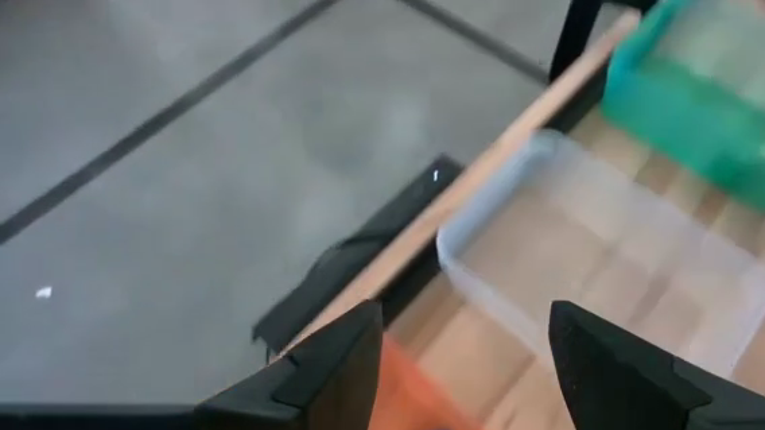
Right now, the orange bin at pixel (414,413) is 0.214 m from the gripper tips.
